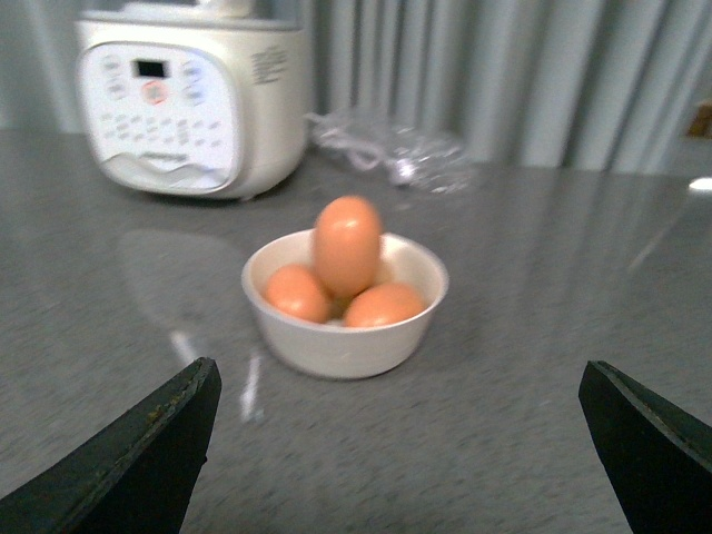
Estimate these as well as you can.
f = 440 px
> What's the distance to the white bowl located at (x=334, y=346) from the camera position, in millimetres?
227 millimetres
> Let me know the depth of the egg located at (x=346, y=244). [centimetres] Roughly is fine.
25 centimetres
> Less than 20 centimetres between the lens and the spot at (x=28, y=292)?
no
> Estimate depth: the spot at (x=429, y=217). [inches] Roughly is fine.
19 inches
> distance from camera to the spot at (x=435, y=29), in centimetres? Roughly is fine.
59 centimetres
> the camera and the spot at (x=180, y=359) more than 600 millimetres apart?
no
